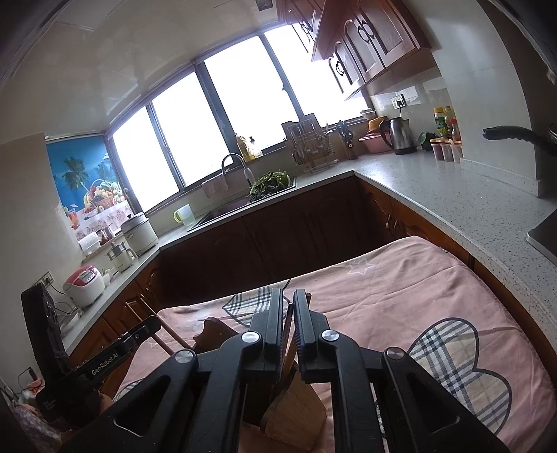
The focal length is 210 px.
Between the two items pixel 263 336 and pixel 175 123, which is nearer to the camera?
pixel 263 336

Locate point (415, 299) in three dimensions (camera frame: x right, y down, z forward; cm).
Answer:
(22.1, 10.0, 29.8)

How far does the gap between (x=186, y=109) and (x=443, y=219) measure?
218.5 centimetres

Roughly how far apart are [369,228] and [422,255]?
841 millimetres

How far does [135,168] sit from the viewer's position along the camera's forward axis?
188.5cm

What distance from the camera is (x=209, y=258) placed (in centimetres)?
139.1

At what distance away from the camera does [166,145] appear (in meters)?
1.781

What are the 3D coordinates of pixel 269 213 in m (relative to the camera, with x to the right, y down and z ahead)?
(-0.079, -0.150, 1.243)

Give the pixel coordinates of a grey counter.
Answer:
(470, 209)

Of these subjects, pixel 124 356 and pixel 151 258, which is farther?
pixel 151 258

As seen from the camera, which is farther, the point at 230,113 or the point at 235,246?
the point at 230,113

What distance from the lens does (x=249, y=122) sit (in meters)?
1.694

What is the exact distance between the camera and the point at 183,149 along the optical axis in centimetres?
182.1

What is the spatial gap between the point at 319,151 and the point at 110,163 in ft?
7.293

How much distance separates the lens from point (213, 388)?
0.169 feet

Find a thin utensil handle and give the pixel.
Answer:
(287, 324)

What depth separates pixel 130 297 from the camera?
1007 millimetres

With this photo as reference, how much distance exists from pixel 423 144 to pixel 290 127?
0.888 m

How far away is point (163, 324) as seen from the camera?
201 mm
